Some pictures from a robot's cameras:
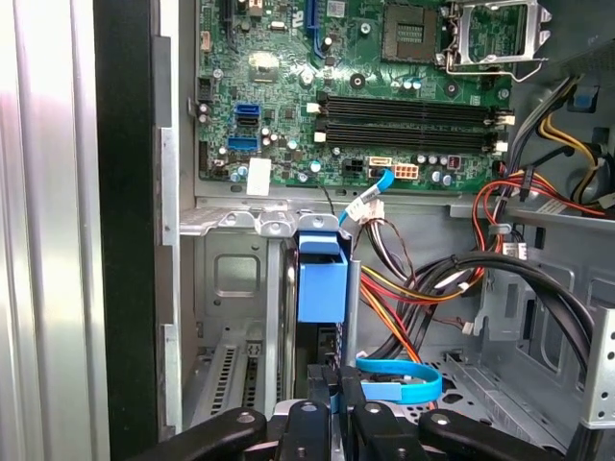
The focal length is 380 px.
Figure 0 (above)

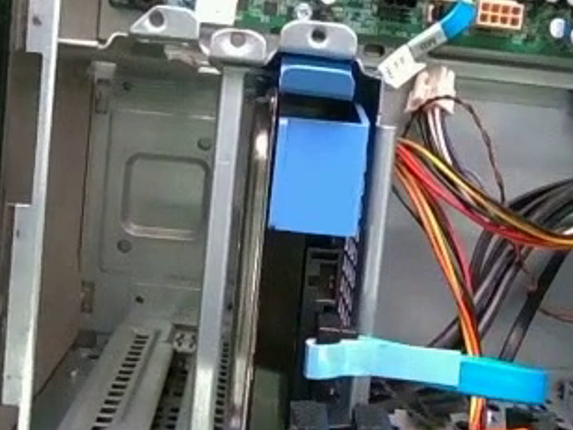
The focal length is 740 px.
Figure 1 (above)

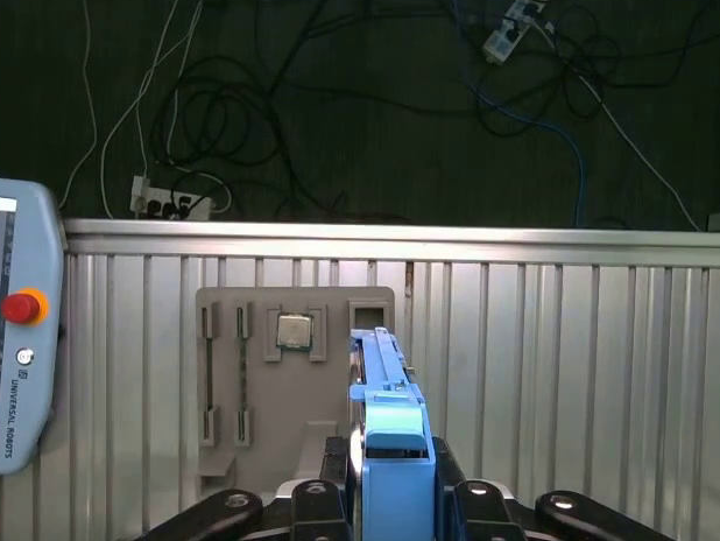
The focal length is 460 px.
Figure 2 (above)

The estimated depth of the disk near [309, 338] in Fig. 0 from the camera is 6.9 inches.
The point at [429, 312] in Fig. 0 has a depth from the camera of 13.2 inches.
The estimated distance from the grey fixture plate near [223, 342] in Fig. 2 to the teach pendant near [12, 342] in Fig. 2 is 8.1 inches.
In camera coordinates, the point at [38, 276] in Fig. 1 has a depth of 6.4 inches.
